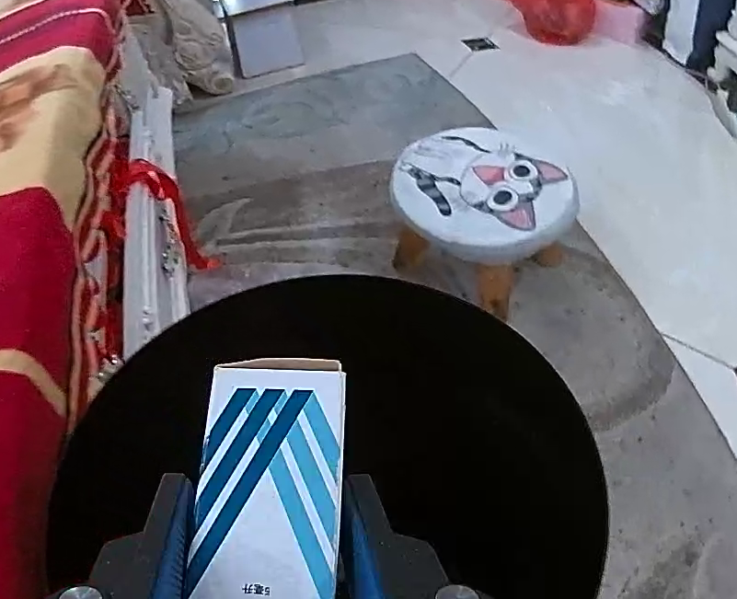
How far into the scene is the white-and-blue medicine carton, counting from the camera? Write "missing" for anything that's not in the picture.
About 3.9 inches.
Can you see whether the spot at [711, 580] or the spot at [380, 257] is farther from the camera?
The spot at [380, 257].
